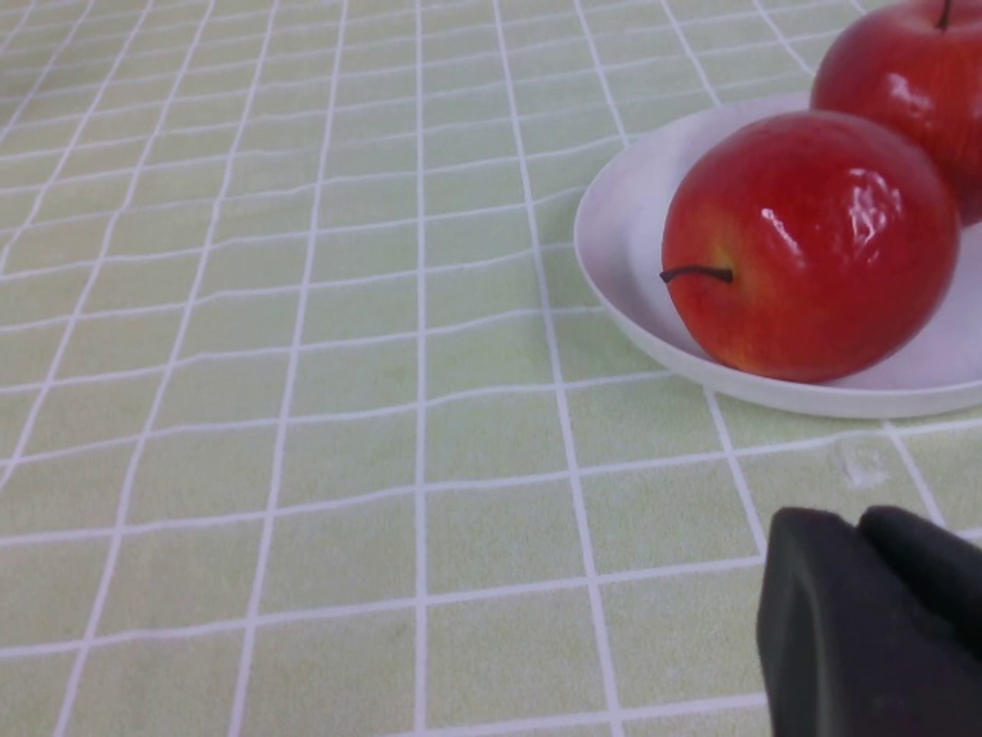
i want the apple at pixel (x=813, y=226) where the white plate at pixel (x=932, y=376) is. how far left/right, up/down and forward/back in camera terms?
Answer: Right by 5.2 centimetres / down by 4.0 centimetres / forward by 4.4 centimetres
Would the robot find the apple too wide for its fingers, which open to 18 centimetres? (Y/N)
Answer: N
